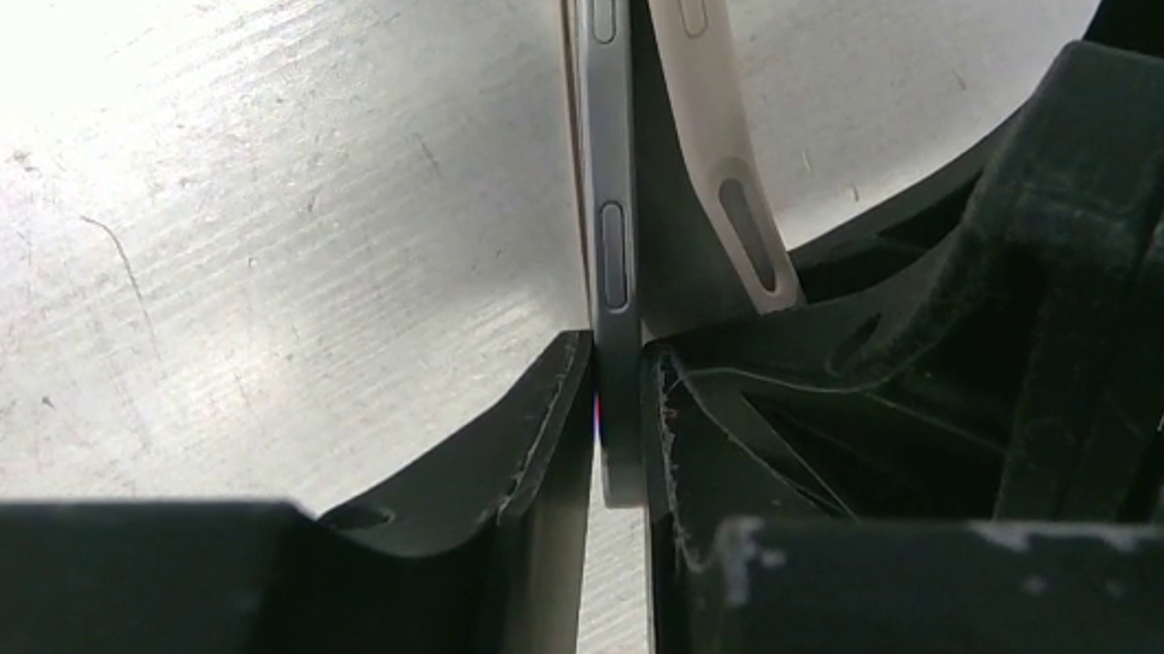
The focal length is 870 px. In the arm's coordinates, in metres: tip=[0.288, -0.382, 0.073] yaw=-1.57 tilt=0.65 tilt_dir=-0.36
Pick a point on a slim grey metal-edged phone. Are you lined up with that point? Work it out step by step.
Slim grey metal-edged phone: at (610, 139)
Spot straight below the gripper: (613, 354)
Offset right in the picture ≈ 0.000 m
Offset up in the picture ≈ 0.037 m
Picture right, in the arm's axes = (cos(yaw), sin(yaw)) = (cos(-1.57), sin(-1.57)) = (0.001, -1.000)
Picture up, in the arm's axes = (-sin(yaw), cos(yaw)) = (1.000, 0.001)
Move = offset right × picture right + offset up × picture up = 0.000 × (0.001, -1.000) + 0.037 × (1.000, 0.001) = (0.037, 0.000) m
New position = tip + move = (0.288, -0.382) + (0.037, 0.000) = (0.325, -0.382) m
Length of the move = √(0.037² + 0.000²) = 0.037 m
Lined up (within 0.02 m)? 0.037 ≥ 0.02, so no
